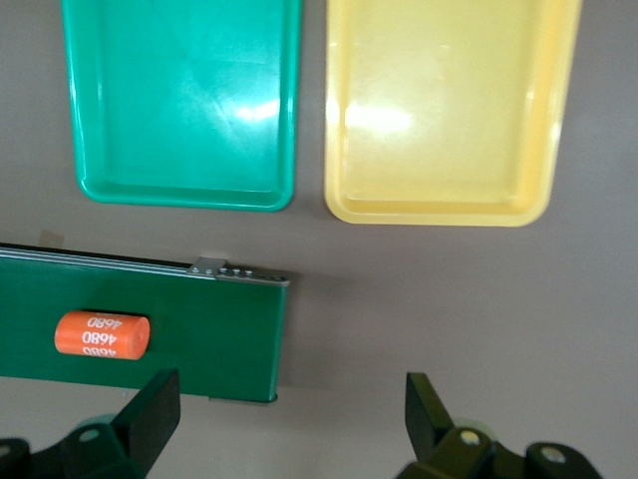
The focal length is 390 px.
Distance between point (71, 88) and the belt near (219, 349) please
=> ~0.337 m
Distance between point (389, 344) and point (314, 306) please
=> ~0.116 m
Distance between point (486, 188) and point (323, 440) please
=> ~0.417 m
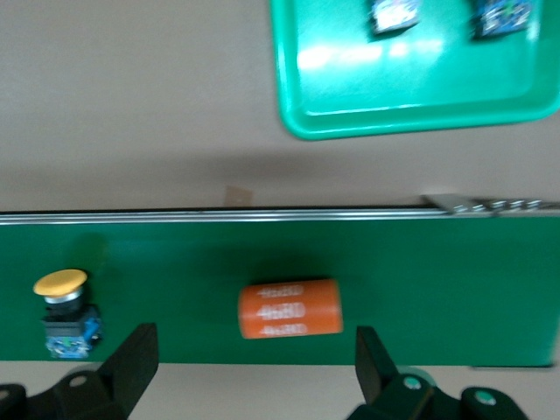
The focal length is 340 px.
Distance between point (226, 248) and the orange cylinder near (290, 308) please
=> ~0.075 m
Distance between point (464, 183) and point (78, 352) please
=> ~0.404 m
Distance between point (41, 318) and point (438, 364) please
=> ~0.386 m
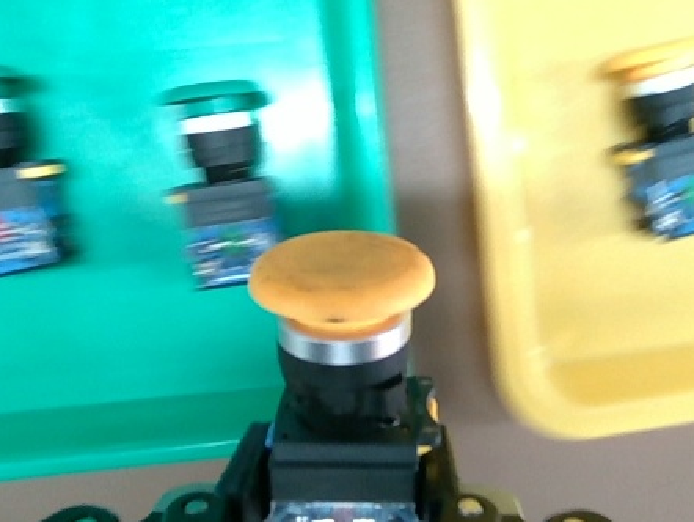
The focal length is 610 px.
Distance between the orange-capped button near (341, 340) and point (620, 491) please
=> ~0.227 m
Distance between point (358, 73) and point (426, 312) please
=> ~0.106 m
Distance between point (360, 57) and point (137, 417) please
=> ~0.179 m
